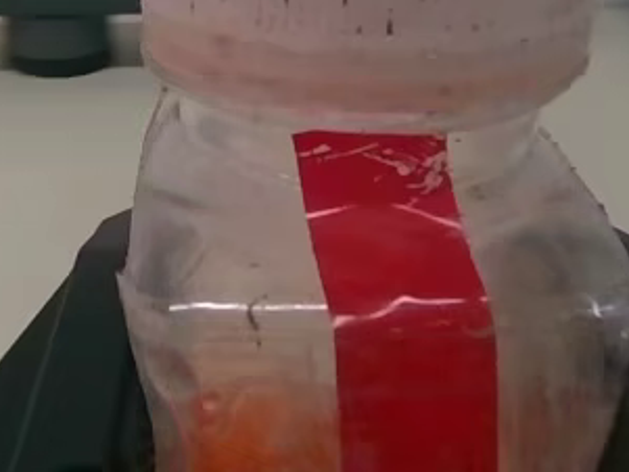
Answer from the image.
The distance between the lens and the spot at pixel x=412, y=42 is 60 millimeters.
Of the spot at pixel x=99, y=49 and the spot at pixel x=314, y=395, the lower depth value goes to the spot at pixel x=314, y=395.
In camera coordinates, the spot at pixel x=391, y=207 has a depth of 64 millimeters.
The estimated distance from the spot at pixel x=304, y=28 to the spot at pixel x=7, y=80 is 434 millimeters.
